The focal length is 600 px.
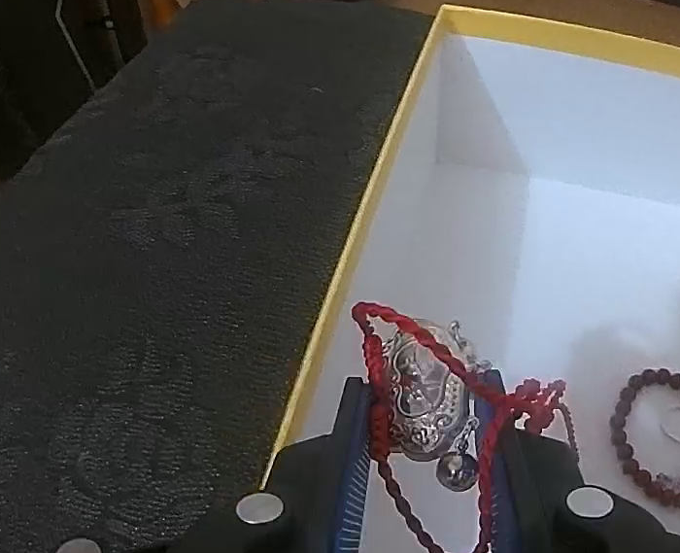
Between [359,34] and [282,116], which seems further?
[359,34]

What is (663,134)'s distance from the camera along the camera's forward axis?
269mm

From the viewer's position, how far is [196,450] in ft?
0.829

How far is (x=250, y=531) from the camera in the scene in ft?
0.252

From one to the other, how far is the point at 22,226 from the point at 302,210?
0.182m

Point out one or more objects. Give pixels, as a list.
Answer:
- red-cord silver pendant [427, 393]
- bead bracelet [670, 440]

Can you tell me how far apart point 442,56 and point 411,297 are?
0.119m

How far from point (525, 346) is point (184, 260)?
0.181 meters

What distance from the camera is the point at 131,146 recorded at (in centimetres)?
37.4

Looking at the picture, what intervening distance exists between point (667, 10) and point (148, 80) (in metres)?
1.420

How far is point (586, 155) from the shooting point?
0.300 m

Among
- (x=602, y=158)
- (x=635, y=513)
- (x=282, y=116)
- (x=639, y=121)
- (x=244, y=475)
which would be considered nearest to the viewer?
(x=635, y=513)

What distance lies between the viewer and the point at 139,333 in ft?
0.952

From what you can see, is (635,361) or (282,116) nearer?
(635,361)

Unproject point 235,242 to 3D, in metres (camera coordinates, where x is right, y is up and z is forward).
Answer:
(-0.057, 0.018, 0.320)

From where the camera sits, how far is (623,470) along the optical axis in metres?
0.228

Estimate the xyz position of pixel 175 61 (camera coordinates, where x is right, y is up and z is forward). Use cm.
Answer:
(-13.1, 16.4, 43.1)

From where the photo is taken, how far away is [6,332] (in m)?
0.295
